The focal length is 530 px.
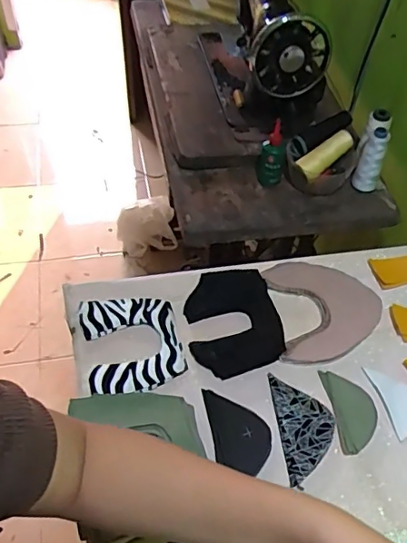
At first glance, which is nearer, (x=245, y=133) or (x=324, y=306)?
(x=324, y=306)

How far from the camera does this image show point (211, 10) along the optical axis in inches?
52.55

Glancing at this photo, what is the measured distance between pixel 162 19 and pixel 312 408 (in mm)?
1061

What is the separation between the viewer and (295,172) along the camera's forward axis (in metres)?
0.914

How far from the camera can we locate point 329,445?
0.617 m

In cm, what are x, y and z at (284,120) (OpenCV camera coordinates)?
(15.3, -28.1, 100.8)

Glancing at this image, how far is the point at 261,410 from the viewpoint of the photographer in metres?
0.652

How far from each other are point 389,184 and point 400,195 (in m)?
0.034

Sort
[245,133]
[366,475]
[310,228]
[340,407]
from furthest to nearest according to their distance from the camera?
[245,133], [310,228], [340,407], [366,475]

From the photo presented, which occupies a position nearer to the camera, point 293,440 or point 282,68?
point 293,440

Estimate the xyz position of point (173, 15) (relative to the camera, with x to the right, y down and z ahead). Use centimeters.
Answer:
(-7.2, -61.9, 135.5)

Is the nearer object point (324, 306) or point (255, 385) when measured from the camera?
point (255, 385)

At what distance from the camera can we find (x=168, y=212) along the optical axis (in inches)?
66.55

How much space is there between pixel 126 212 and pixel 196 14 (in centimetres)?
62.4

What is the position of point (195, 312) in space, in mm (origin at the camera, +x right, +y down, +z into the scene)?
(-11, 60, 753)

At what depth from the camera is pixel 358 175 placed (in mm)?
925

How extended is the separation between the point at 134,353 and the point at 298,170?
435mm

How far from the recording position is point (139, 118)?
2257 millimetres

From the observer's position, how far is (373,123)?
894 millimetres

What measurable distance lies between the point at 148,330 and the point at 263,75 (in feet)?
1.633

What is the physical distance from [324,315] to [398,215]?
299 mm

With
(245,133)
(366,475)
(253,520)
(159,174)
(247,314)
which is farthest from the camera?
(159,174)

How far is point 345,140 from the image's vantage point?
92.5 centimetres
